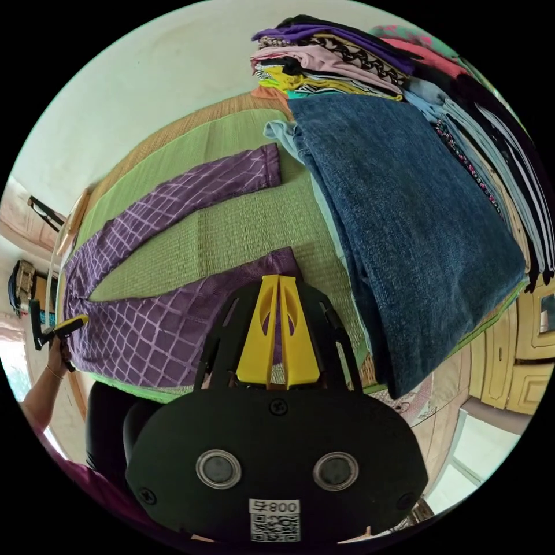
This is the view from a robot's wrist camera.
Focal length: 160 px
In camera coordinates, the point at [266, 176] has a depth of 21.4 cm.
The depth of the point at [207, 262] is 20.6 cm.
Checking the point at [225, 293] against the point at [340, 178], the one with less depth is the point at [340, 178].
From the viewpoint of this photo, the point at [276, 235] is 20.1 cm away.
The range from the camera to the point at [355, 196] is 10.3 cm.
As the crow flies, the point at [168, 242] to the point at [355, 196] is 27.2 cm.
